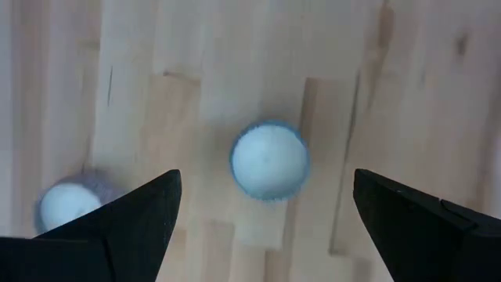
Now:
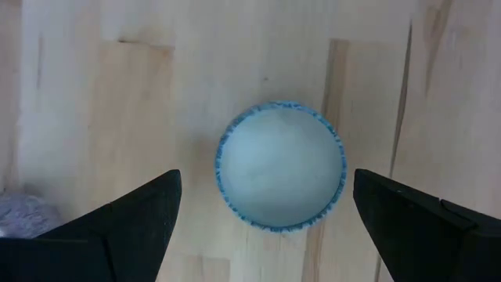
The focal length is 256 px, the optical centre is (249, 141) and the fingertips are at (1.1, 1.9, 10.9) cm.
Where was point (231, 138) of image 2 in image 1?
[240, 142]
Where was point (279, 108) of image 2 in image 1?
[270, 126]
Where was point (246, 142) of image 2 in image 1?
[250, 146]
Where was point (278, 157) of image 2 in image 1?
[269, 153]
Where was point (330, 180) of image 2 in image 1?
[300, 167]
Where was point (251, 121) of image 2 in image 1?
[253, 133]
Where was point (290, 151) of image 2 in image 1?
[277, 150]
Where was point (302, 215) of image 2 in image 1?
[283, 188]
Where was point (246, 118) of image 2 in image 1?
[250, 131]
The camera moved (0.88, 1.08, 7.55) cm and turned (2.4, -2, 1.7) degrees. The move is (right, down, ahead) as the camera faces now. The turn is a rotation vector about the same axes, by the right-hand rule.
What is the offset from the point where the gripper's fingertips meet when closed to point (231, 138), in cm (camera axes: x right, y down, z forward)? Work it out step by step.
In image 1: (240, 142)
Lens distortion: small
Without the rotation = (240, 142) rotated by (-2.4, 2, -1.7) degrees = (249, 153)
Shift in x = 249 - 231 = 18 px
Pixels from centre = 249 - 249 = 0 px
Depth = (focal length * move right - pixels from centre * move ahead) / shift = (256 * 0.88 - 0 * 7.55) / 18 = (225.28 - 0) / 18 = 225.28 / 18 = 12.5 cm
Right of the camera = (x - centre x) * depth / focal length = (231 - 249) * 12.5 / 256 = -0.9 cm
Down from the camera = (y - centre y) * depth / focal length = (138 - 141) * 12.5 / 256 = -0.1 cm
Offset = (right, down, depth) - fingertips = (-0.9, -0.1, 12.5) - (1.1, 1.9, 10.9) = (-2.0, -2.0, 1.6) cm
Is that point where the fingertips would close? no
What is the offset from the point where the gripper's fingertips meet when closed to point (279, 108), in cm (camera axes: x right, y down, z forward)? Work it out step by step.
In image 1: (270, 126)
Lens distortion: small
Without the rotation = (270, 126) rotated by (-2.4, 2, -1.7) degrees = (279, 136)
Shift in y = 136 - 108 = 28 px
Pixels from centre = 136 - 141 = -5 px
Depth = (focal length * move down - pixels from centre * move ahead) / shift = (256 * 1.08 - (-5) * 7.55) / 28 = (276.48 - (-37.75)) / 28 = 314.23 / 28 = 11.2 cm
Right of the camera = (x - centre x) * depth / focal length = (279 - 249) * 11.2 / 256 = 1.3 cm
Down from the camera = (y - centre y) * depth / focal length = (108 - 141) * 11.2 / 256 = -1.4 cm
Offset = (right, down, depth) - fingertips = (1.3, -1.4, 11.2) - (1.1, 1.9, 10.9) = (0.2, -3.3, 0.3) cm
Is that point where the fingertips would close? no
